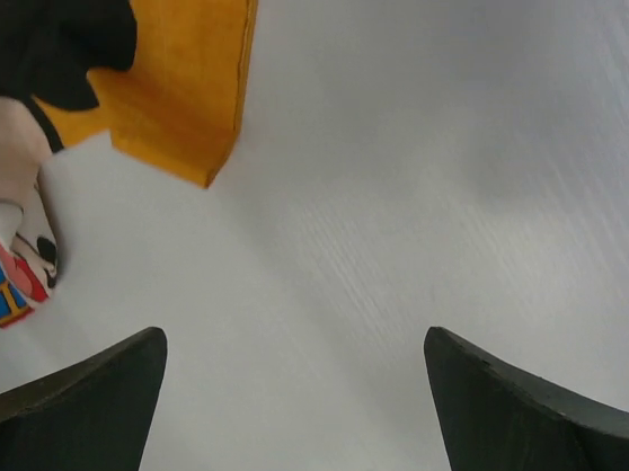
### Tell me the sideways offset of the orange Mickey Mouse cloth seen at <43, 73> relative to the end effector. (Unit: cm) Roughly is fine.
15 cm left.

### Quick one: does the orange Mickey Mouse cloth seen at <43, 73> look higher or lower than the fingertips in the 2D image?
Higher.

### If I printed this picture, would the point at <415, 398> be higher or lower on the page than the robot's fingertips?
Lower.

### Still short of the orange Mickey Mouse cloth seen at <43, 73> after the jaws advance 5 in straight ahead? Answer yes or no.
Yes.

